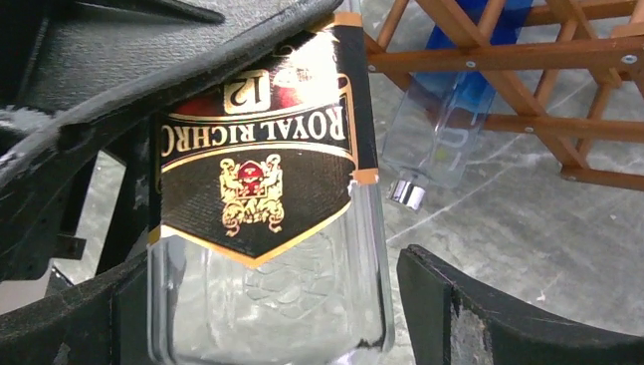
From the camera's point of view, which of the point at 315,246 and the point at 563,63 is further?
the point at 563,63

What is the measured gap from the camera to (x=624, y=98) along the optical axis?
0.48m

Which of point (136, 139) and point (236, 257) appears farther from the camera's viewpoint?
point (136, 139)

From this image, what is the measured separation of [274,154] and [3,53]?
0.215 ft

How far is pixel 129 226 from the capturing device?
0.575 feet

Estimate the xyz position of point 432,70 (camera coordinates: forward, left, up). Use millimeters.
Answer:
(372, -93, 94)

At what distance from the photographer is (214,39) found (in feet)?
0.35

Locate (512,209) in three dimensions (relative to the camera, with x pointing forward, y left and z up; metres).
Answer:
(0.470, -0.204, -0.030)

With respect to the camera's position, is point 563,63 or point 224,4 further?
point 563,63

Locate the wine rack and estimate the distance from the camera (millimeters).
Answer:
(514, 56), 309 millimeters

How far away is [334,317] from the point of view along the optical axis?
105mm

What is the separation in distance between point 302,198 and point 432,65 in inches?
11.55

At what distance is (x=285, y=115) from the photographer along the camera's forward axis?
0.364 feet

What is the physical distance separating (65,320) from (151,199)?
0.135 feet

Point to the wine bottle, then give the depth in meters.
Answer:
[267,224], 0.107 meters

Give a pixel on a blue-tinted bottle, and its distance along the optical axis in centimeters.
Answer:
(439,135), 43.1 centimeters

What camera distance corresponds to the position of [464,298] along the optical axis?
0.09 metres

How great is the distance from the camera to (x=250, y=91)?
0.364 ft

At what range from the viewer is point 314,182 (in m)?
0.11

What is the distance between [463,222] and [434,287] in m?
0.39
